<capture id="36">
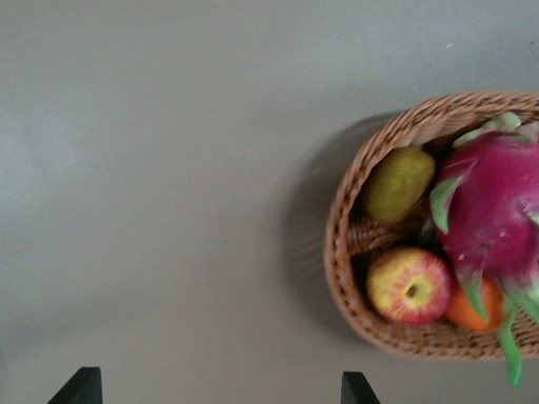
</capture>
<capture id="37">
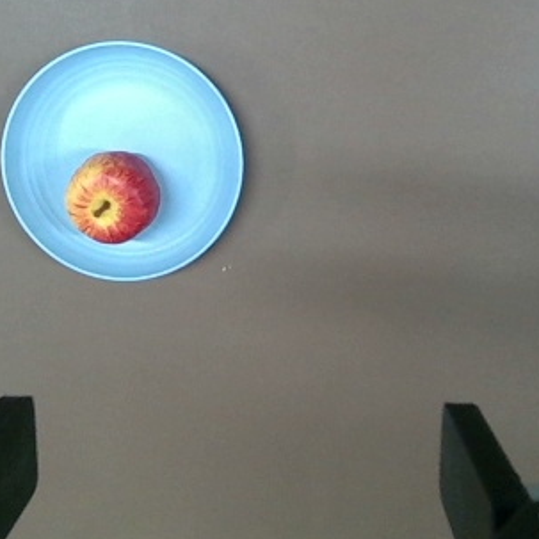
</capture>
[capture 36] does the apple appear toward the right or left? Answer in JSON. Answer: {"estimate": "right"}
